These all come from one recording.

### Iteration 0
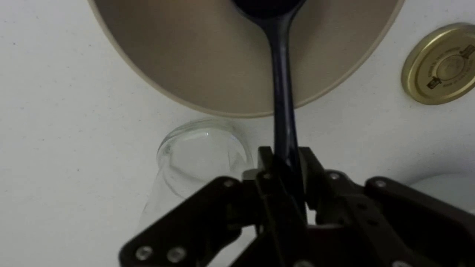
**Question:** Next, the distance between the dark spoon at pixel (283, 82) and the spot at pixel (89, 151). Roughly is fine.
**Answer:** About 20 centimeters


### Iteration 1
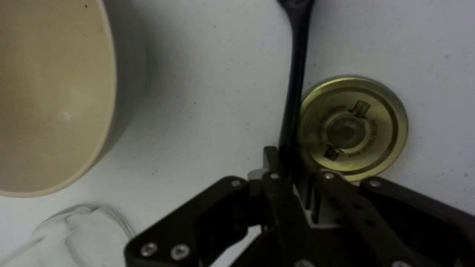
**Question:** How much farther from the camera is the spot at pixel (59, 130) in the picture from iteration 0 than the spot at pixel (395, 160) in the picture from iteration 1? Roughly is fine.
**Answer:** 7 centimeters

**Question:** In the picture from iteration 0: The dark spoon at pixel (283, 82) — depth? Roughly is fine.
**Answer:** About 15 centimeters

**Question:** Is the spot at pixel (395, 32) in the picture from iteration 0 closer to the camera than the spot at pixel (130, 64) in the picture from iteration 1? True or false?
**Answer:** False

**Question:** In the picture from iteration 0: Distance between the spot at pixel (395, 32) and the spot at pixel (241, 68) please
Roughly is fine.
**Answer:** About 13 centimeters

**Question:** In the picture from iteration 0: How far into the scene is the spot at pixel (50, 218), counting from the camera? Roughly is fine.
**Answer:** About 31 centimeters

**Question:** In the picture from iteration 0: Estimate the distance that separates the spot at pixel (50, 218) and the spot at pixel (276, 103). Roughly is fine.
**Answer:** About 30 centimeters

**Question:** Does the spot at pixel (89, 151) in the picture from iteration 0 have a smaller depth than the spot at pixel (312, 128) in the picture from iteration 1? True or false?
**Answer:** False

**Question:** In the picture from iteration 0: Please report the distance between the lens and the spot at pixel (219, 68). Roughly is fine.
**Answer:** About 18 centimeters

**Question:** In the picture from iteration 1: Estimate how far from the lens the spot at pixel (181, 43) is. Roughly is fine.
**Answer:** About 18 centimeters

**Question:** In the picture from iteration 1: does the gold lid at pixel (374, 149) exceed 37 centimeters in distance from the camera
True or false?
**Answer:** False

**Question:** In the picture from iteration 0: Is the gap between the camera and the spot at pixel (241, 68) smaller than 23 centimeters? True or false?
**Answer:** True

